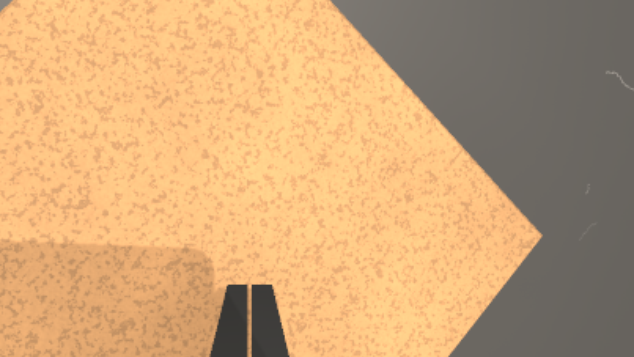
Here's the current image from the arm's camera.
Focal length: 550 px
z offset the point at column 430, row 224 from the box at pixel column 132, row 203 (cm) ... 2.9
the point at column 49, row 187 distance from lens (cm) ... 11.1
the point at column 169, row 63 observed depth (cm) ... 11.7
